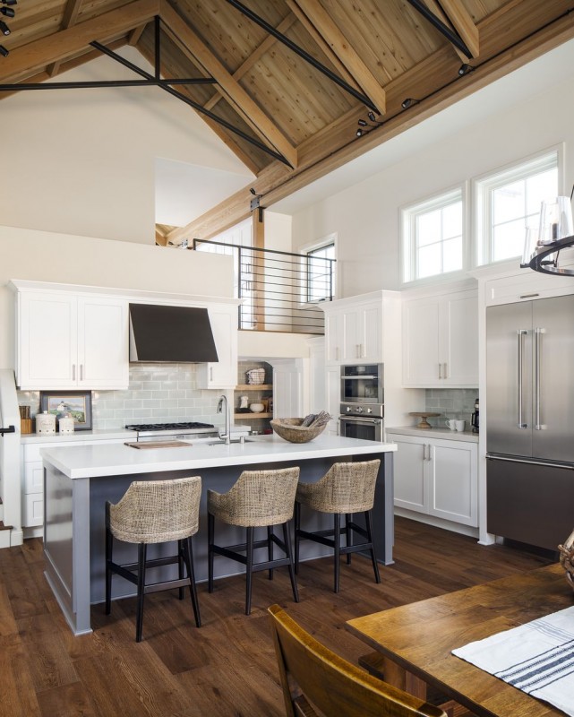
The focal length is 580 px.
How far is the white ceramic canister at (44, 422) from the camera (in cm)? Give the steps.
Edges: (45, 411), (45, 435)
True size: about 23.9 cm
Apparent size = 435 - 411 = 24 px
Depth = focal length * true size / apparent size = 580 * 23.9 / 24 = 577.6 cm
